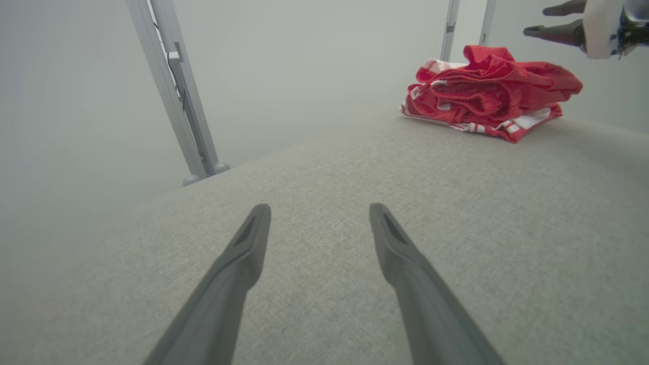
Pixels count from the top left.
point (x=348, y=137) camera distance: 34.9 cm.
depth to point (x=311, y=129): 74.1 cm.
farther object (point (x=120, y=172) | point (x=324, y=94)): Point (x=324, y=94).
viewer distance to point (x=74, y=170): 41.6 cm.
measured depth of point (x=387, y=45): 78.9 cm.
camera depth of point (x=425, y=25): 86.0 cm.
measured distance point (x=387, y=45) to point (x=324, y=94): 28.5 cm.
